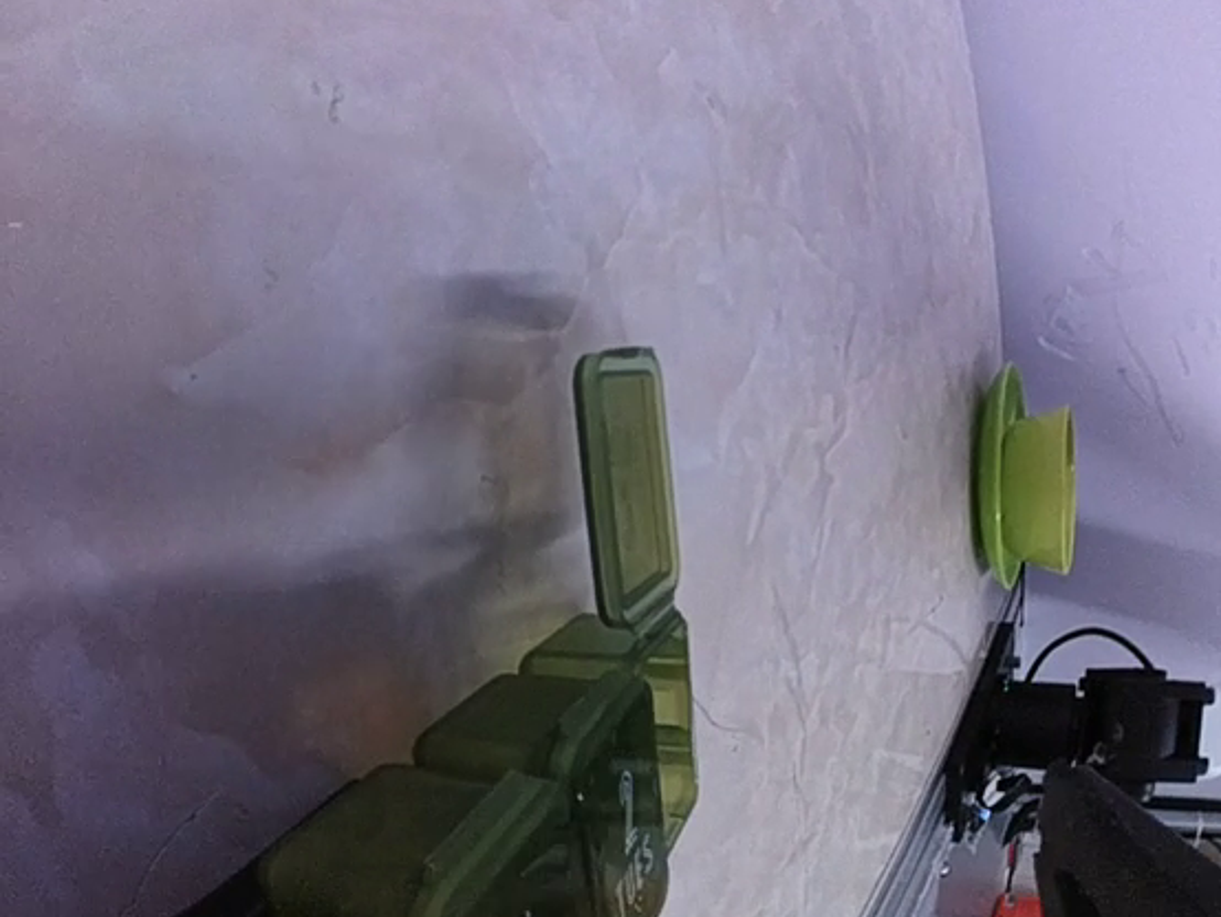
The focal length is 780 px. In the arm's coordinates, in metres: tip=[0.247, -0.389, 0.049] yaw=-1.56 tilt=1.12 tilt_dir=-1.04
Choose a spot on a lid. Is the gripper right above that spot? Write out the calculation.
Lid: pixel (629, 494)
Going straight down, the gripper lands at: (658, 810)
Error right in the picture ≈ 0.006 m (measured in the arm's xy plane; from this camera angle, the point appears left of the landing spot)
Error up in the picture ≈ 0.043 m
Picture right, in the arm's axes = (cos(yaw), sin(yaw)) = (cos(-1.56), sin(-1.56)) = (0.011, -1.000)
Picture up, in the arm's axes = (-sin(yaw), cos(yaw)) = (1.000, 0.011)
Move = error right · picture right + error up · picture up = 0.006 · (0.011, -1.000) + 0.043 · (1.000, 0.011) = (0.043, -0.006) m
Goal = tip + move = (0.247, -0.389) + (0.043, -0.006) = (0.290, -0.395) m
Distance to move = √(0.043² + (-0.006)²) = 0.043 m
Lined up (within 0.02 m)? 0.043 ≥ 0.02, so no
